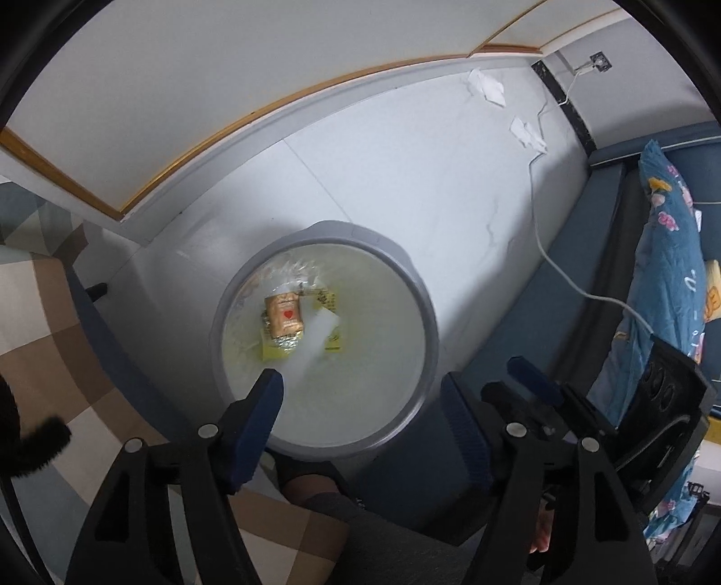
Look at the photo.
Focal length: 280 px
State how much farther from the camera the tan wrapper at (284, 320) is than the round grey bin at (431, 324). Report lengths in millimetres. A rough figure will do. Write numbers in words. one hundred thirty-three millimetres
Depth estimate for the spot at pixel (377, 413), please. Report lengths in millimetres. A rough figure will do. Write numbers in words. two hundred fifty-four millimetres
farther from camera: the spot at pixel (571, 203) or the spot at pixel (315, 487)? the spot at pixel (571, 203)
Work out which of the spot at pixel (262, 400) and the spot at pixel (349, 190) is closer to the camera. the spot at pixel (262, 400)
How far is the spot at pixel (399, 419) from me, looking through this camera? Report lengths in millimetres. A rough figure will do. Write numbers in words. two hundred thirty-one millimetres
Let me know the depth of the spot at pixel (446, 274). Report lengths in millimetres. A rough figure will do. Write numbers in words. five hundred fifteen millimetres
